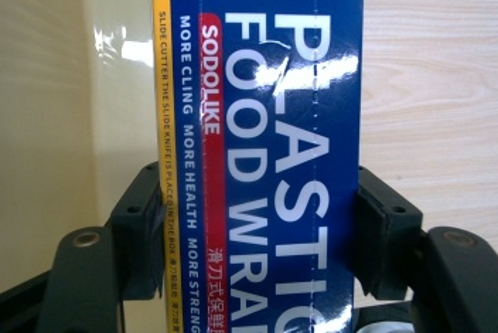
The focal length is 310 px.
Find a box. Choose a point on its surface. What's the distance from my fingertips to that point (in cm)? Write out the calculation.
Where the fingertips would meet: pixel (247, 183), depth ≈ 11.4 cm
Box: pixel (256, 54), depth ≈ 7.9 cm
Forward = object depth − fingertip depth = 7.9 − 11.4 = -3.5 cm
Right of the fingertips ≈ 0.0 cm
Down from the fingertips ≈ -3.5 cm
Total distance = √(forward² + right² + down²) = √((-3.5)² + 0.0² + (-3.5)²) = 4.9 cm
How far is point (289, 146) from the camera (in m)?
0.081
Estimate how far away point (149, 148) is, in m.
0.284
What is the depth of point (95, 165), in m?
0.275
